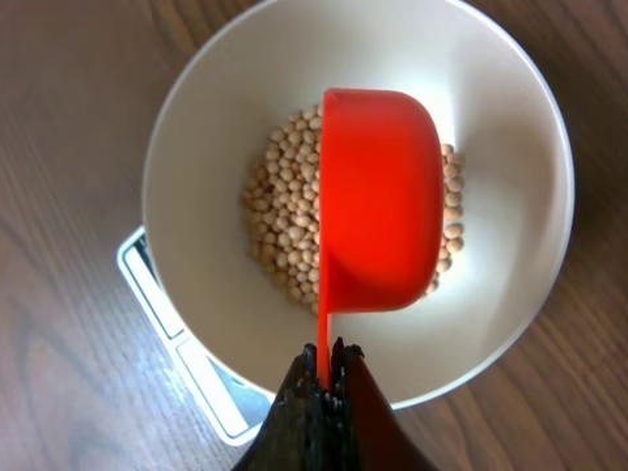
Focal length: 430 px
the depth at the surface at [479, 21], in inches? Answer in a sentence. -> The surface at [479, 21] is at a depth of 5.8 in.
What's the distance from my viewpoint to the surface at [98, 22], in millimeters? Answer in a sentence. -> The camera sees the surface at [98, 22] at a depth of 310 mm.
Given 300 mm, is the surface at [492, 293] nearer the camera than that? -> yes
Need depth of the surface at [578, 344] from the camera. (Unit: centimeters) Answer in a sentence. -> From the lens, the surface at [578, 344] is about 23.0 cm away.
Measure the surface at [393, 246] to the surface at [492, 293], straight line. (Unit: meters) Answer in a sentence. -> Measured point to point, the surface at [393, 246] and the surface at [492, 293] are 0.101 m apart.
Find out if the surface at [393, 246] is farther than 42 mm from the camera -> yes
